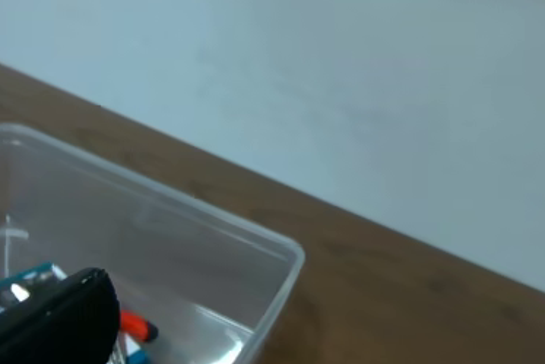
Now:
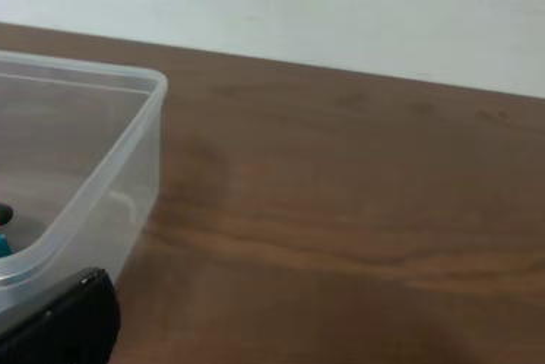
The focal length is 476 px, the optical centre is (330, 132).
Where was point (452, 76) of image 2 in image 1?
[544, 283]
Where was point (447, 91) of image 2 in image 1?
[537, 297]
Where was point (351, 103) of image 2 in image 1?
[442, 287]
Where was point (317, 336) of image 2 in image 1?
out of view
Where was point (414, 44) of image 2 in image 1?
[512, 244]
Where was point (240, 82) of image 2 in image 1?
[346, 240]
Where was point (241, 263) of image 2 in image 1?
out of view
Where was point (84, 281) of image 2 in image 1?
on the gripper
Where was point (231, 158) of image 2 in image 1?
[329, 321]
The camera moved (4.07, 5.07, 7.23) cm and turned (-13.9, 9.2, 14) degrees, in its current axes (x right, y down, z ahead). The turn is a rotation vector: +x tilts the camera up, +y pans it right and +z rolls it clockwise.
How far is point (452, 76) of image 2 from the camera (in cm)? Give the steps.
In image 1: (544, 283)
Lens distortion: small
Corrected for the turn = (544, 283) rotated by (13.9, -9.2, -14) degrees = (466, 117)
Shift in y = 117 − 76 = 41 px
Pixels from centre = 117 − 132 = -15 px
Depth = (focal length × move down − pixels from centre × move ahead) / shift = (476 × 5.07 − (-15) × 7.23) / 41 = (2413.32 − (-108.45)) / 41 = 2521.77 / 41 = 61.5 cm
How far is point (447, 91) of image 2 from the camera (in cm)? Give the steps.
In image 1: (537, 297)
Lens distortion: small
Corrected for the turn = (537, 297) rotated by (13.9, -9.2, -14) degrees = (462, 131)
Shift in y = 131 − 91 = 40 px
Pixels from centre = 131 − 132 = -1 px
Depth = (focal length × move down − pixels from centre × move ahead) / shift = (476 × 5.07 − (-1) × 7.23) / 40 = (2413.32 − (-7.23)) / 40 = 2420.55 / 40 = 60.5 cm
